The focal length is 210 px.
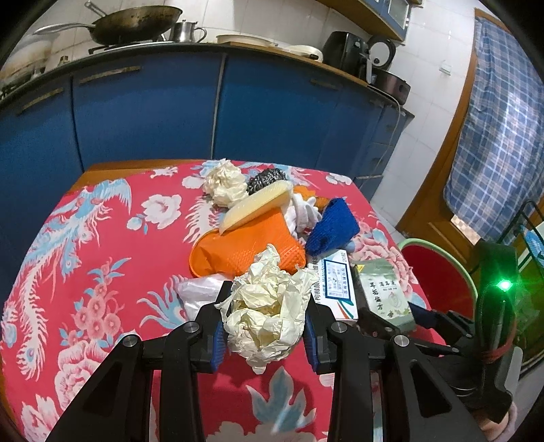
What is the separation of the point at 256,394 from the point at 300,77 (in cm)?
73.8

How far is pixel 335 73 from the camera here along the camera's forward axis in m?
0.56

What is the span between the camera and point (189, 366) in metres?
0.06

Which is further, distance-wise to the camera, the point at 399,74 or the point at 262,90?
the point at 399,74

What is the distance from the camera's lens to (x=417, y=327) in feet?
0.61

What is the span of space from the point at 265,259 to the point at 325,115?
770 mm

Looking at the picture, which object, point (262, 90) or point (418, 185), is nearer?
point (262, 90)

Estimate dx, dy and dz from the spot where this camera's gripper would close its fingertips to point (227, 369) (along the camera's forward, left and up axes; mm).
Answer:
(9, 32, -75)

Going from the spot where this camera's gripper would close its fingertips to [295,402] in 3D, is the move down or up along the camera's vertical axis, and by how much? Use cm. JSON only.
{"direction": "down", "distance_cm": 10.2}

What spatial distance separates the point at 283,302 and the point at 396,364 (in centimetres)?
5.5

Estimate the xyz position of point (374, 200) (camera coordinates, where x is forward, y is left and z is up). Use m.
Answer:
(1.451, -0.825, 0.240)

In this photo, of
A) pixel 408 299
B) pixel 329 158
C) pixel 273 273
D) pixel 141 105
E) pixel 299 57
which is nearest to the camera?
pixel 273 273

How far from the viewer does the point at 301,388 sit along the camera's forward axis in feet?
0.45

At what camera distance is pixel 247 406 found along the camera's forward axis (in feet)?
0.39

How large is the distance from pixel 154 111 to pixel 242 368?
0.54 m

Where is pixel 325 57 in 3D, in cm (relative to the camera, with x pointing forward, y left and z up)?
(78.0, -30.3, 90.8)

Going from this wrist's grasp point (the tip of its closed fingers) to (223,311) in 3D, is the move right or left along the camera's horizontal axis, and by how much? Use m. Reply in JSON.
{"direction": "left", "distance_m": 0.020}

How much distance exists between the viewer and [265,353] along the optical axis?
81 mm

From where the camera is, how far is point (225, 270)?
16.9cm

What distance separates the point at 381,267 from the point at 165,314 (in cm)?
23.1

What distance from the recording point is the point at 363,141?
0.92 metres

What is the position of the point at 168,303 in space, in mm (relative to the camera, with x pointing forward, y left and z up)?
(170, 91, -65)

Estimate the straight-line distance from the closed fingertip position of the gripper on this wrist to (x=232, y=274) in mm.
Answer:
45

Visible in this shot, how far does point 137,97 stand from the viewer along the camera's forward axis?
34.4cm

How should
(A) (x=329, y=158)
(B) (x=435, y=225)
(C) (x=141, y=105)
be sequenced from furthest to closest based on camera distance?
(B) (x=435, y=225) → (A) (x=329, y=158) → (C) (x=141, y=105)

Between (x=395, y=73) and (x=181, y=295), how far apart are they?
1.67 m

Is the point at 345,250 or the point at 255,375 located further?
the point at 345,250
